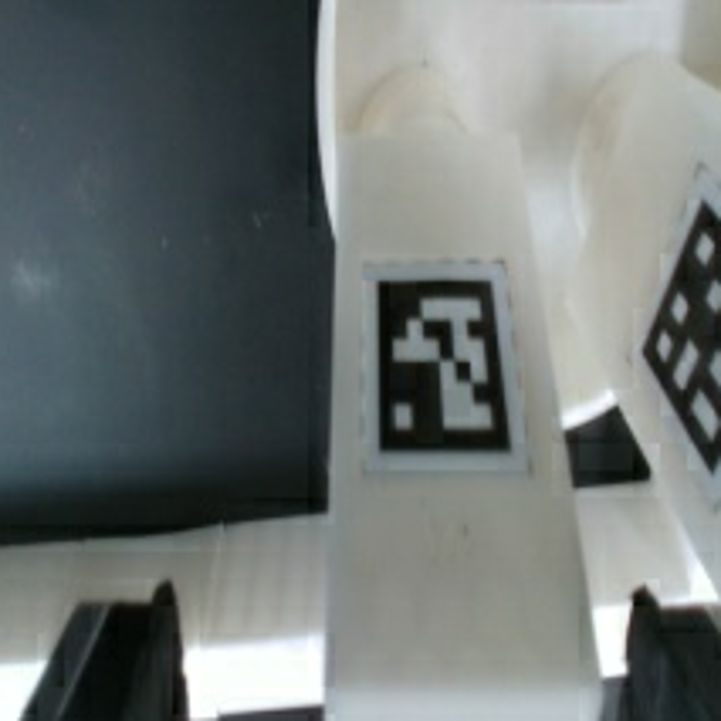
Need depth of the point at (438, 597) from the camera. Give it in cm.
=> Around 7.3 centimetres.
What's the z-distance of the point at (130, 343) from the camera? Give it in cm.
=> It's about 17.1 centimetres away.
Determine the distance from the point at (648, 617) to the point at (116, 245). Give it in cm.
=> Best guess: 14.6 centimetres.
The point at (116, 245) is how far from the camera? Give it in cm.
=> It's about 15.9 centimetres away.
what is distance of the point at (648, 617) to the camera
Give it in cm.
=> Its depth is about 7.5 centimetres.
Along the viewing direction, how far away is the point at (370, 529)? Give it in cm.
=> It's about 7.7 centimetres away.
